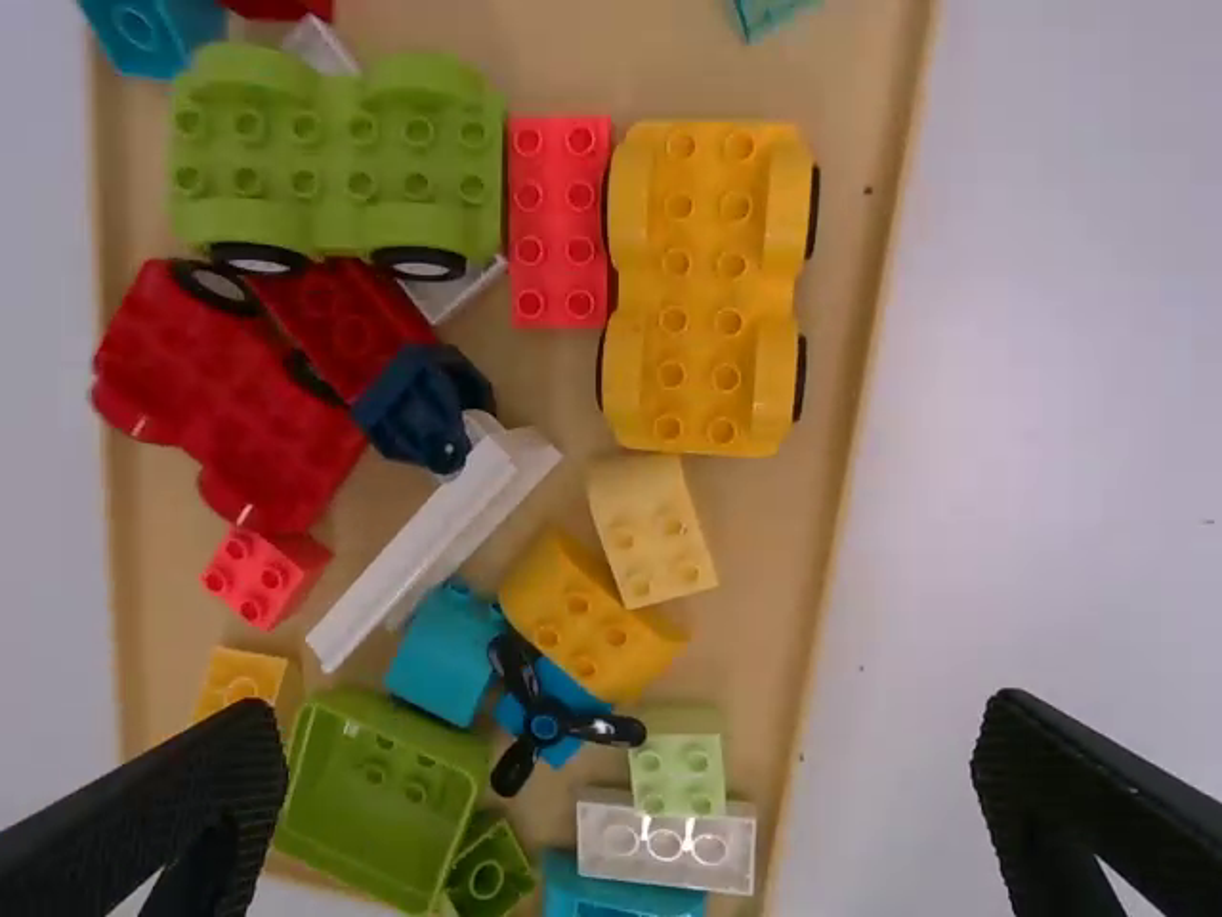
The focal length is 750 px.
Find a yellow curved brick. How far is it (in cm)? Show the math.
Pixel: (585, 621)
Edges: (518, 560), (658, 678)
Apparent size = sqrt((658 - 518)^2 + (678 - 560)^2) = 183 px
Real size ≈ 6.3 cm
Distance from the camera = focal length * real size / apparent size = 750 * 6.3 / 183 = 25.8 cm
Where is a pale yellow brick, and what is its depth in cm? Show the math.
Pixel: (650, 532)
Edges: (626, 458), (671, 598)
Apparent size = sqrt((671 - 626)^2 + (598 - 458)^2) = 147 px
Real size ≈ 4.7 cm
Distance from the camera = focal length * real size / apparent size = 750 * 4.7 / 147 = 24.0 cm
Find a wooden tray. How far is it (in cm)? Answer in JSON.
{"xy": [783, 554], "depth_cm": 25.3}
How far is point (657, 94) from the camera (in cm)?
22.9
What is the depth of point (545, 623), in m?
0.25
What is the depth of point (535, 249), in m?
0.23
